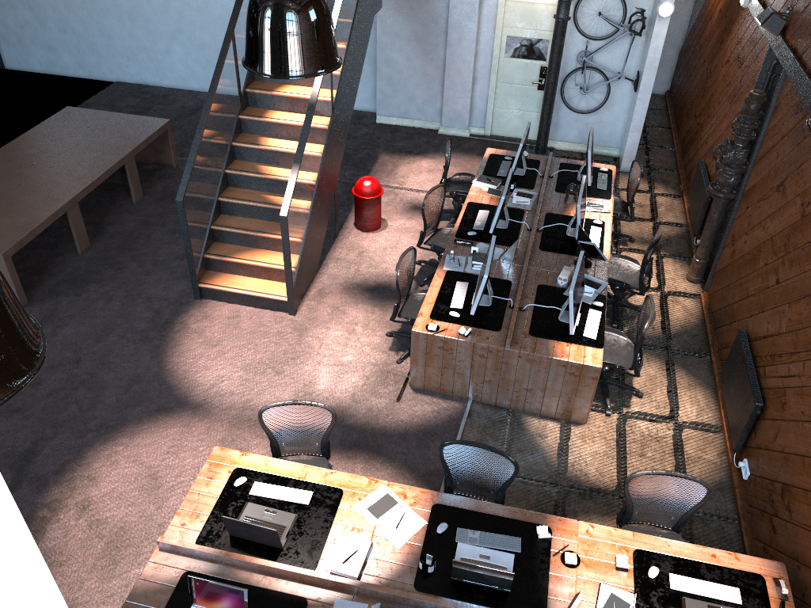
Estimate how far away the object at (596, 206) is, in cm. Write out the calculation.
Opposite edges: (585, 202), (612, 205)
Physical span ≈ 32.8 cm
Apparent span = √((612 − 585)² + (205 − 202)²) = 27 px
Focal length ≈ 700 px
Distance = focal length × physical span / apparent span = 700 × 32.8 / 27 = 850.4 cm
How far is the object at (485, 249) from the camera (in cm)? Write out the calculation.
Opposite edges: (476, 244), (501, 254)
Physical span ≈ 30.1 cm
Apparent span = √((501 − 476)² + (254 − 244)²) = 27 px
Distance = focal length × physical span / apparent span = 700 × 30.1 / 27 = 780.4 cm
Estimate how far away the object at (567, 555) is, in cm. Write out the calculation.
Opposite edges: (559, 549), (577, 566)
Physical span ≈ 16.9 cm
Apparent span = √((577 − 559)² + (566 − 549)²) = 25 px
Distance = focal length × physical span / apparent span = 700 × 16.9 / 25 = 473.2 cm
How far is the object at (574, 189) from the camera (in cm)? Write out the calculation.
Opposite edges: (586, 176), (565, 202)
Physical span ≈ 41.1 cm
Apparent span = √((586 − 565)² + (202 − 176)²) = 33 px
Distance = focal length × physical span / apparent span = 700 × 41.1 / 33 = 871.8 cm
